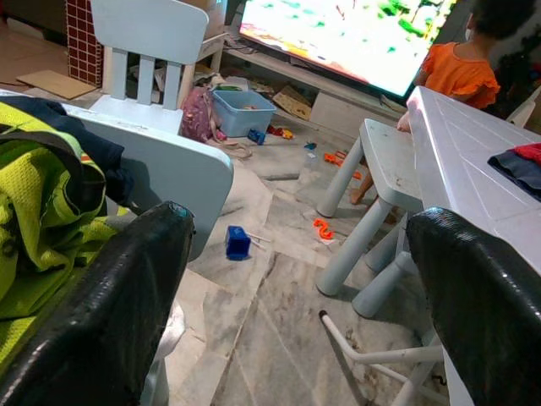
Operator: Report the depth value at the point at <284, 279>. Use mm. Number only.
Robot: 1108
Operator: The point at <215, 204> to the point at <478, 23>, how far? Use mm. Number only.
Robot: 1162
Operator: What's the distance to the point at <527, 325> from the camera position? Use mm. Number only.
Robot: 61
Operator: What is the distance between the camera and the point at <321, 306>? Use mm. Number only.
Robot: 1072
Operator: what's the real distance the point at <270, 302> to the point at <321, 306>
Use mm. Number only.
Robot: 171
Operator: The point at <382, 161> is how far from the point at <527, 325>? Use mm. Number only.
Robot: 996
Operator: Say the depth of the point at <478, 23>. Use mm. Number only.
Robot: 1100
